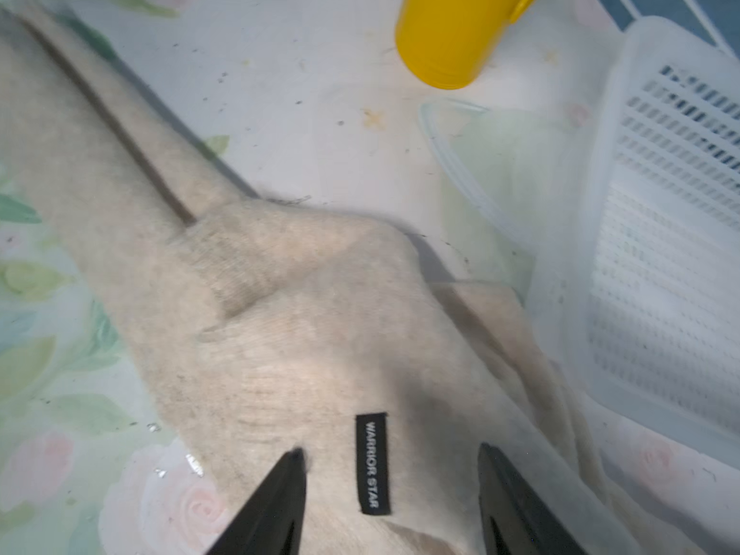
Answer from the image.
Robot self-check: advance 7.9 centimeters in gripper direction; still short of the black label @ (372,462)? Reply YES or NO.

NO

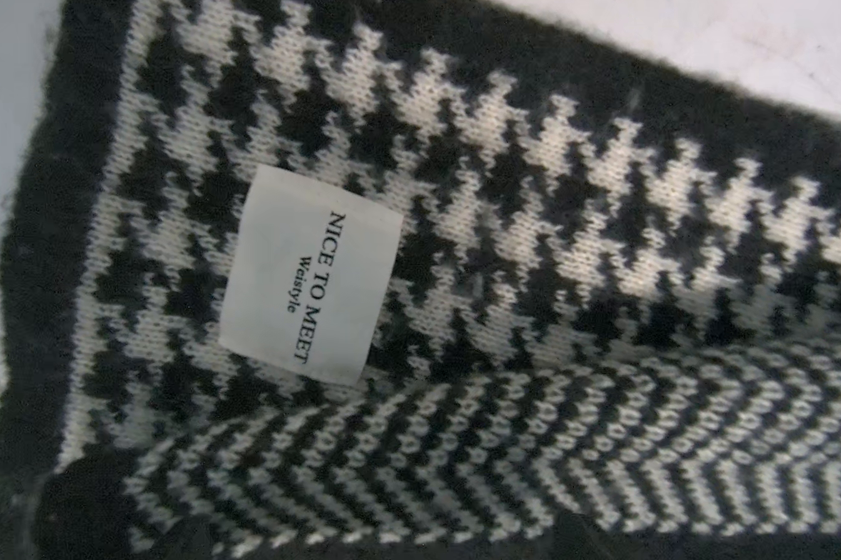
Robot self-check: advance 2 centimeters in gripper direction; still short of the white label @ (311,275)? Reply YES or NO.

YES

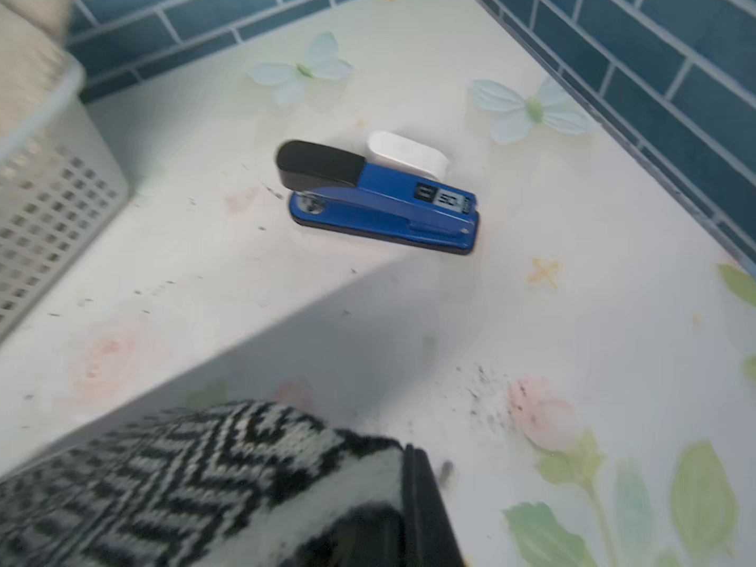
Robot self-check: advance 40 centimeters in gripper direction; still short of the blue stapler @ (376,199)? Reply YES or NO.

NO

